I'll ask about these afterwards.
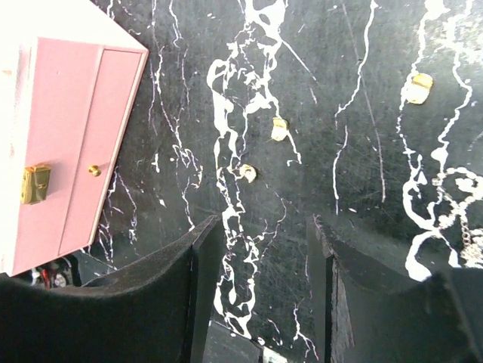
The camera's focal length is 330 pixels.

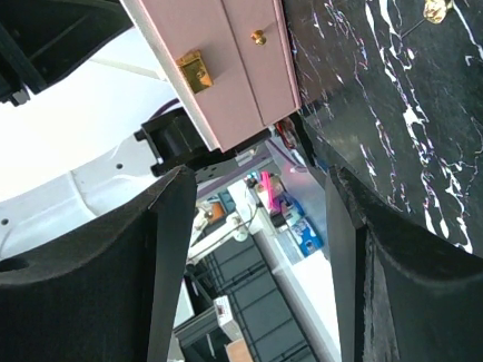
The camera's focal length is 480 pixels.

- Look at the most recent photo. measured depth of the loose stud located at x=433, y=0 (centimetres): 15
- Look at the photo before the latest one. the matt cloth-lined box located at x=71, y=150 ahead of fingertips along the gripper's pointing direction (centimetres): 10
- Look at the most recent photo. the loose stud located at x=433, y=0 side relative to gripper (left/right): right
